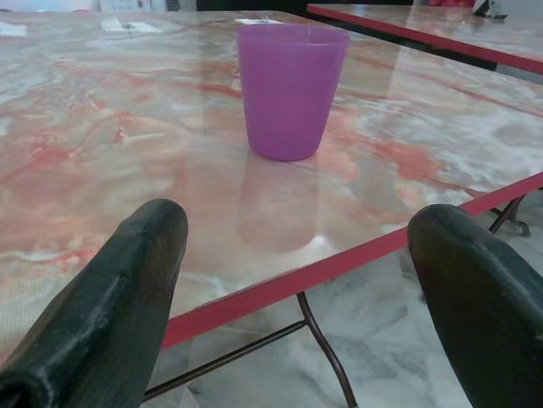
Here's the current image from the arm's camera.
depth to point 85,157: 24 cm
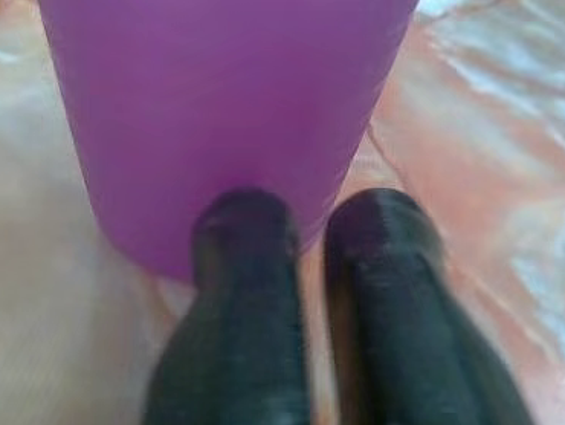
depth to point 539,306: 15 cm
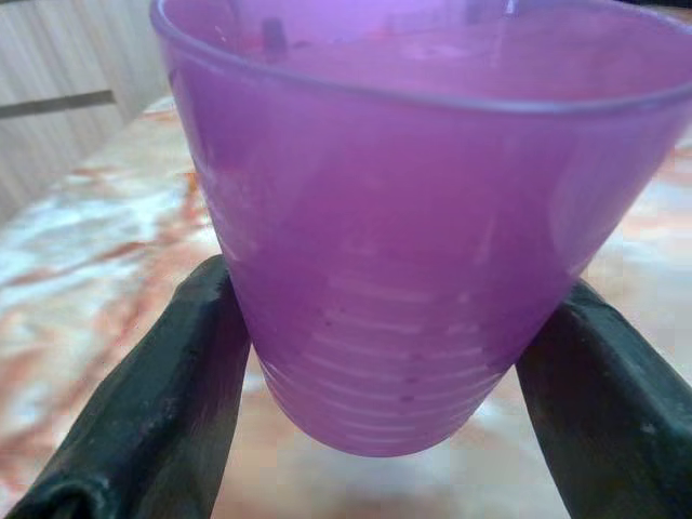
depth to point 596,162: 5 cm
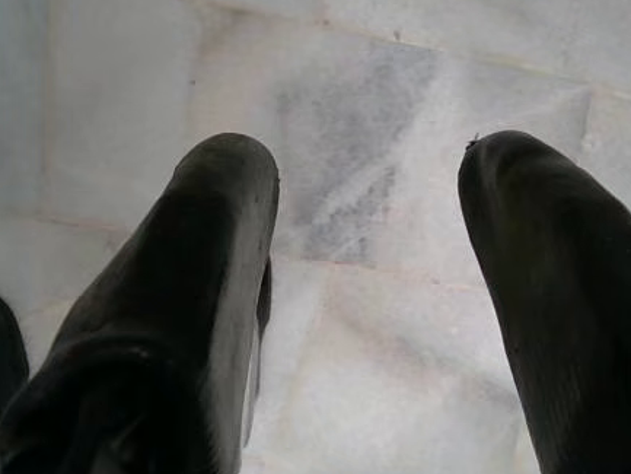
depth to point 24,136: 63 cm
